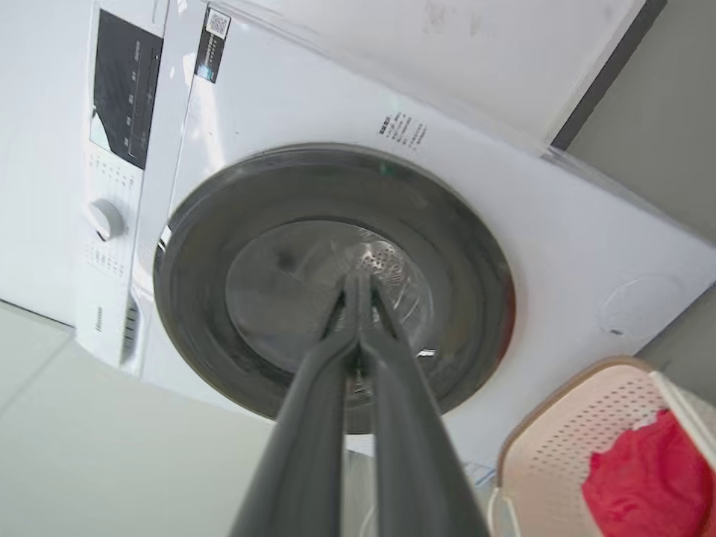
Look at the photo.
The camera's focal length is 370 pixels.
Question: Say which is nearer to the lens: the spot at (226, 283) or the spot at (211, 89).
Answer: The spot at (211, 89) is the nearer one.

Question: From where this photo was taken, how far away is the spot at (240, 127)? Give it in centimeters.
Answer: Maybe 40.9 centimeters.

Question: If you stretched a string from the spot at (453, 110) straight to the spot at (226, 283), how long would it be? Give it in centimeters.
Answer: Looks like 38.1 centimeters.

